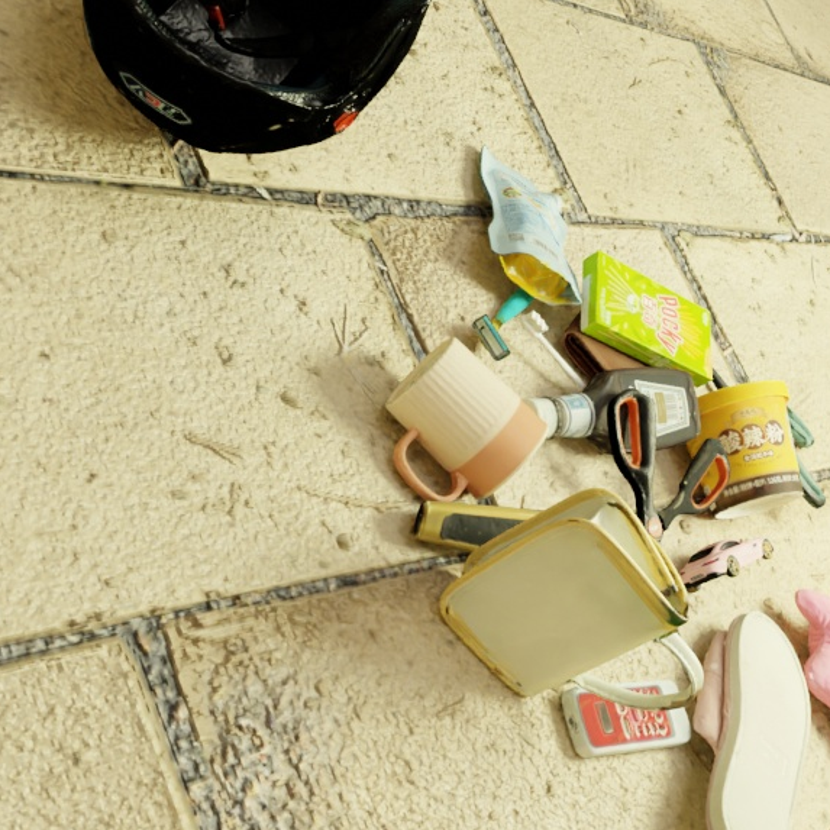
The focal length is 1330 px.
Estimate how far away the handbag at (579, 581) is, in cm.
98.3
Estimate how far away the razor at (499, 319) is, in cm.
121.6
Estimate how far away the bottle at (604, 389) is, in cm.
121.8
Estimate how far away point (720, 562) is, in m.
1.240
